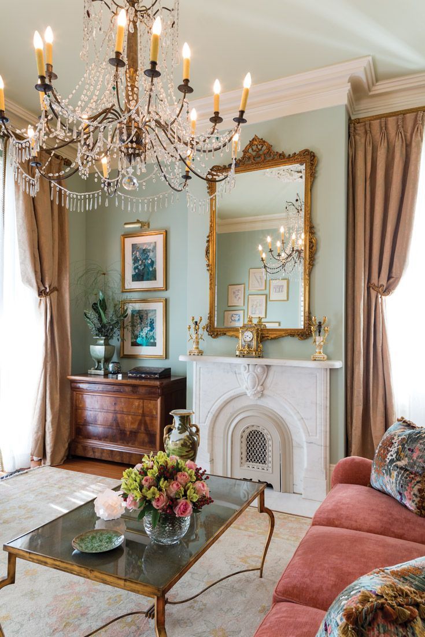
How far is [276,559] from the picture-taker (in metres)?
2.29

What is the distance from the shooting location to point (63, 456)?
4051 millimetres

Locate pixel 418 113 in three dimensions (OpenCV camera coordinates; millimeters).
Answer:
(1539, -1533, 3205)

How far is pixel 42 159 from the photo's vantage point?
3.94 metres

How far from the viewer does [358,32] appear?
275cm

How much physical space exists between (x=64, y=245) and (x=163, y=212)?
1038 millimetres

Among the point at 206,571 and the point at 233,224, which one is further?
the point at 233,224

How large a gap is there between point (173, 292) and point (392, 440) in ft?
8.68

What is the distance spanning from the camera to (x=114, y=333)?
14.8 feet

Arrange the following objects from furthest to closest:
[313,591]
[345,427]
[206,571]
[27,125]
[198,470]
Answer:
1. [27,125]
2. [345,427]
3. [206,571]
4. [198,470]
5. [313,591]

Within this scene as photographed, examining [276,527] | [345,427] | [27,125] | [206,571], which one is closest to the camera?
[206,571]

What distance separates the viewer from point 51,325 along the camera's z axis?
13.3 ft

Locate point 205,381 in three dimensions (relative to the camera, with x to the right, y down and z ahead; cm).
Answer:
(-6, 52, 357)

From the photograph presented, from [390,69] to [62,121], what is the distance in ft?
9.27

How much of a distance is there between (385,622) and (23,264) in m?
3.79

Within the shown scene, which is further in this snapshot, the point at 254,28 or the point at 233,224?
the point at 233,224

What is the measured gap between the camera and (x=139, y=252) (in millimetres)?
4453

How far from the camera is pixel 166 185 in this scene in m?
4.34

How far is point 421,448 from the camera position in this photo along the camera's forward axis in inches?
78.4

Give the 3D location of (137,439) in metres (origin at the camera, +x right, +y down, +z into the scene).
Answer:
(-0.67, 1.08, 3.84)

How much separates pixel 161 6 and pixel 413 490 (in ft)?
9.54

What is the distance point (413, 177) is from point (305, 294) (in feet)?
3.78

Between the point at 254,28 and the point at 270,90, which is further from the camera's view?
the point at 270,90
